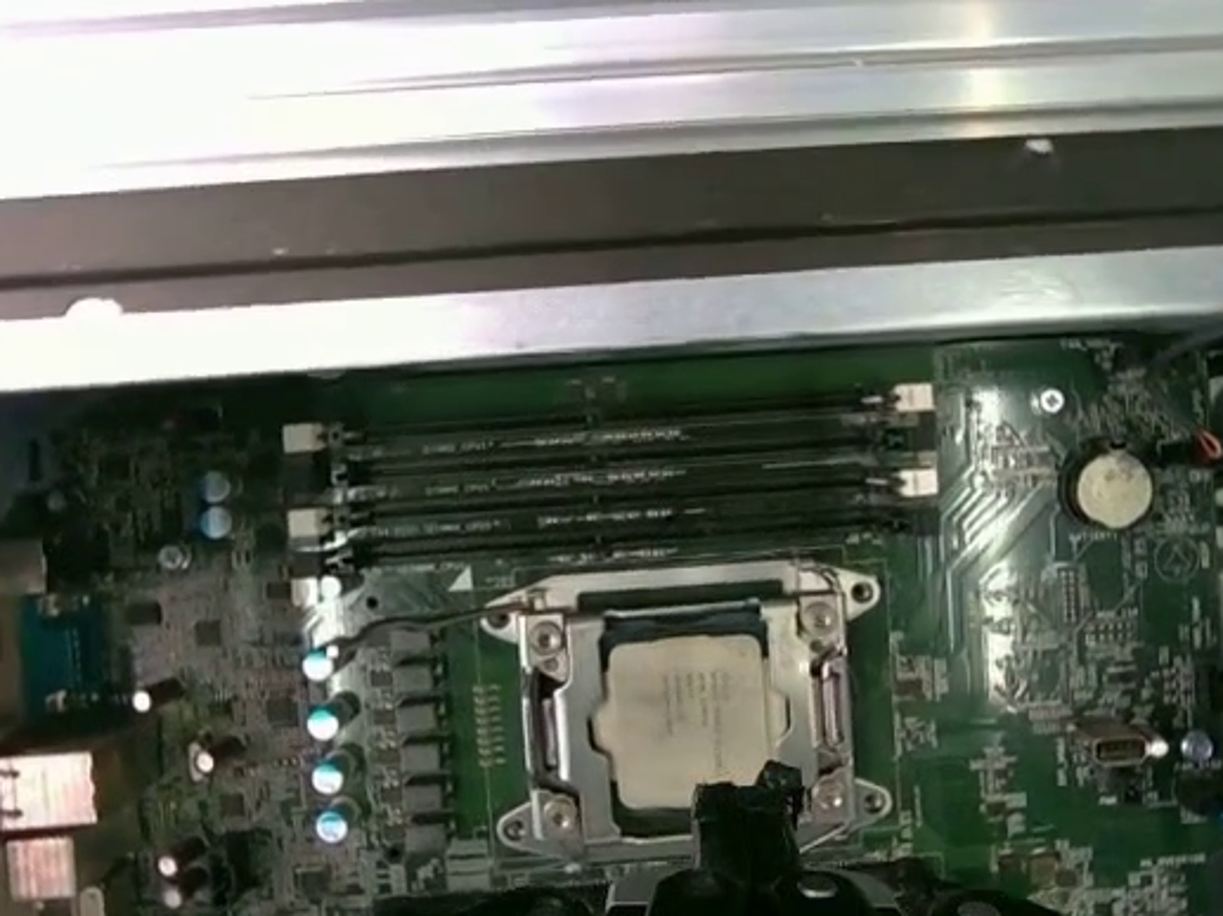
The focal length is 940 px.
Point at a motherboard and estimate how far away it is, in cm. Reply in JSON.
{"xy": [384, 647], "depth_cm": 24.2}
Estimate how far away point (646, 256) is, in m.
0.092
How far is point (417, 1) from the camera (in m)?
0.254
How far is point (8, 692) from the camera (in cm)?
22.2
